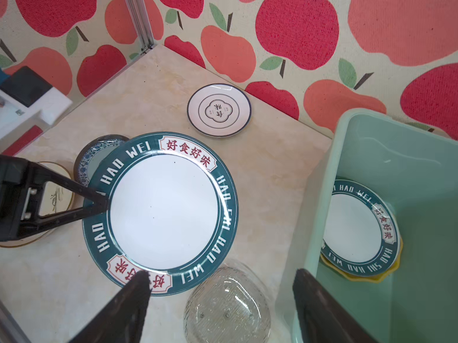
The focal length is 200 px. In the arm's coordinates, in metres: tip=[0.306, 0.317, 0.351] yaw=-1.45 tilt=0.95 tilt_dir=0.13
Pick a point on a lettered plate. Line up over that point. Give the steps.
Lettered plate: pixel (360, 247)
Where the gripper would land: (221, 279)
Error right in the image ~ 0.283 m
Error up in the image ~ 0.053 m
Image right, in the arm's axes = (cos(yaw), sin(yaw)) = (cos(-1.45), sin(-1.45)) = (0.121, -0.993)
Image up, in the arm's axes = (-sin(yaw), cos(yaw)) = (0.993, 0.121)
Move = error right * image right + error up * image up = 0.283 * (0.121, -0.993) + 0.053 * (0.993, 0.121) = (0.087, -0.275) m
New position = tip + move = (0.306, 0.317) + (0.087, -0.275) = (0.393, 0.042) m
Distance to move = sqrt(0.087**2 + (-0.275)**2) = 0.288 m
Lined up before moving (within 0.02 m)? 0.288 >= 0.02, so no
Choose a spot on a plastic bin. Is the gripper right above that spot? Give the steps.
Plastic bin: pixel (433, 308)
Where the gripper would land: (221, 279)
Error right in the image ~ 0.338 m
Error up in the image ~ -0.040 m
Image right, in the arm's axes = (cos(yaw), sin(yaw)) = (cos(-1.45), sin(-1.45)) = (0.121, -0.993)
Image up, in the arm's axes = (-sin(yaw), cos(yaw)) = (0.993, 0.121)
Move = error right * image right + error up * image up = 0.338 * (0.121, -0.993) + (-0.040) * (0.993, 0.121) = (0.001, -0.340) m
New position = tip + move = (0.306, 0.317) + (0.001, -0.340) = (0.307, -0.023) m
Distance to move = sqrt(0.001**2 + (-0.340)**2) = 0.340 m
Lined up (within 0.02 m)? 0.340 >= 0.02, so no
